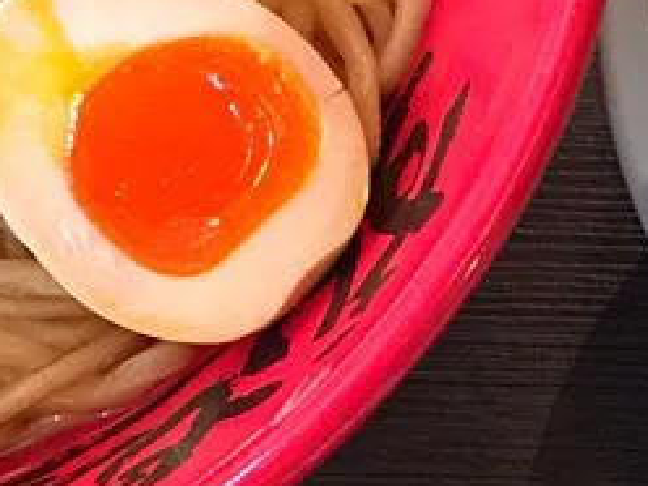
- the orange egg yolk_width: 3.5cm
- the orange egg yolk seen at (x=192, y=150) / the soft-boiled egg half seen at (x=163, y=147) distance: 0.4cm
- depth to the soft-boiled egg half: 30.7cm
